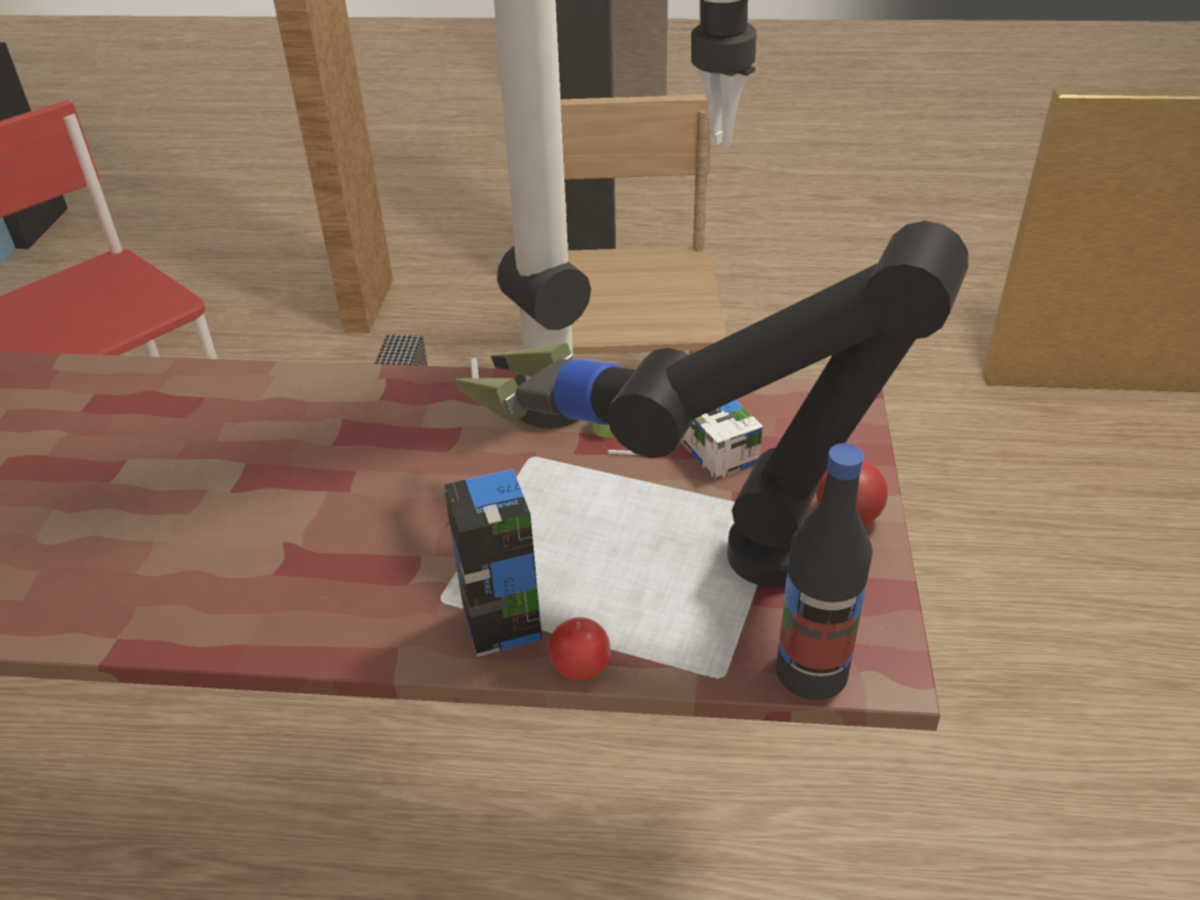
Q1. Need depth of the surface at 524,589 from the camera.
A1. 1.13 metres

Q2. If you stretched a string from the bottle at 825,585 straight to the box at 495,560, how long would it be?
A2. 0.33 metres

Q3. Estimate depth: the box at 495,560.
A3. 1.09 metres

Q4. From the camera's point of view, which is nearer: the surface at 717,1 or the bottle at 825,585?
A4. The bottle at 825,585

Q5. Camera-to-surface at 694,721 range?
A5. 2.20 metres

